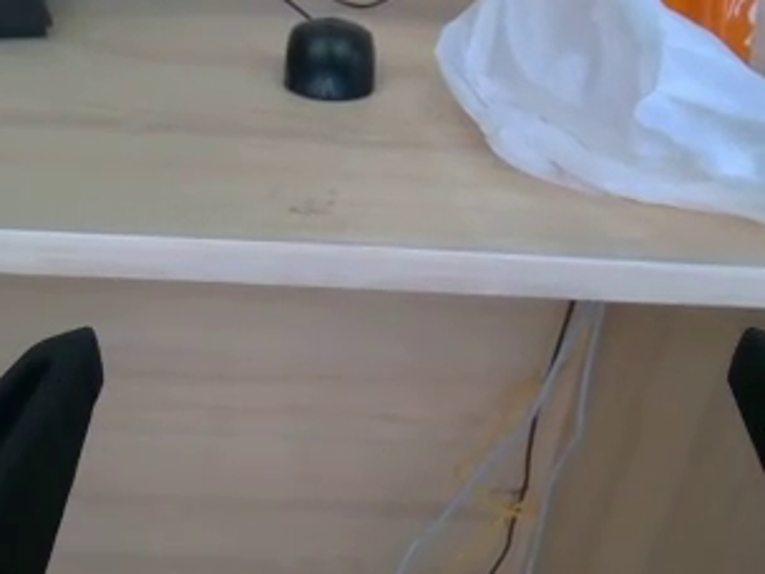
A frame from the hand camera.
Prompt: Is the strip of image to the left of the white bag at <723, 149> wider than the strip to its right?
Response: yes

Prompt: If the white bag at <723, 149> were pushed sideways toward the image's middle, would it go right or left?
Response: left

